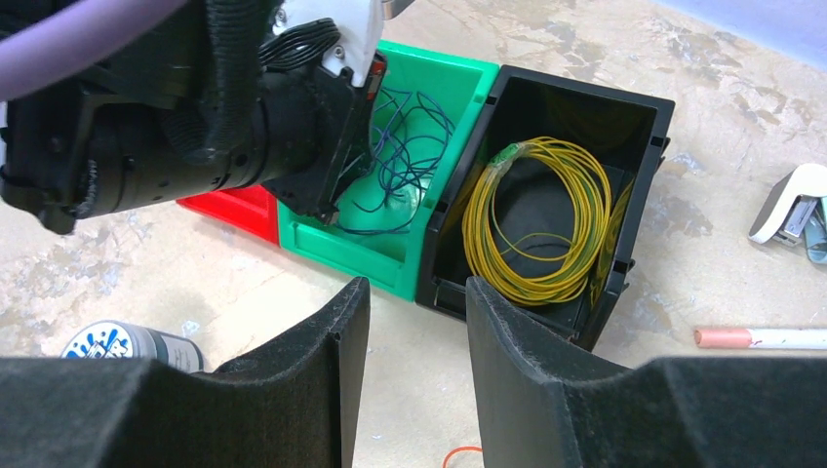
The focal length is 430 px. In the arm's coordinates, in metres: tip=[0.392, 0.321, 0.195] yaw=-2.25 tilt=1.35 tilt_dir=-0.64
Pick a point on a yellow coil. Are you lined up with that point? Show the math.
Yellow coil: at (558, 287)
Where the gripper would land if it went straight down: (463, 367)
Error right in the image ≈ 0.071 m
Error up in the image ≈ 0.050 m
Image right, in the arm's axes = (cos(yaw), sin(yaw)) = (cos(-2.25), sin(-2.25)) = (-0.628, -0.778)
Image up, in the arm's axes = (-sin(yaw), cos(yaw)) = (0.778, -0.628)
Move = error right × image right + error up × image up = 0.071 × (-0.628, -0.778) + 0.050 × (0.778, -0.628) = (-0.006, -0.087) m
Goal = tip + move = (0.392, 0.321) + (-0.006, -0.087) = (0.386, 0.234) m
Length of the move = √((-0.006)² + (-0.087)²) = 0.087 m
Lined up (within 0.02 m)? 0.087 ≥ 0.02, so no
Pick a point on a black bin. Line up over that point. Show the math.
Black bin: at (541, 104)
Where the gripper would land if it went straight down: (463, 367)
Error right in the image ≈ 0.073 m
Error up in the image ≈ 0.177 m
Image right, in the arm's axes = (cos(yaw), sin(yaw)) = (cos(-2.25), sin(-2.25)) = (-0.628, -0.778)
Image up, in the arm's axes = (-sin(yaw), cos(yaw)) = (0.778, -0.628)
Move = error right × image right + error up × image up = 0.073 × (-0.628, -0.778) + 0.177 × (0.778, -0.628) = (0.092, -0.168) m
Goal = tip + move = (0.392, 0.321) + (0.092, -0.168) = (0.484, 0.153) m
Length of the move = √(0.092² + (-0.168)²) = 0.192 m
Already lined up (within 0.02 m)? 0.192 ≥ 0.02, so no
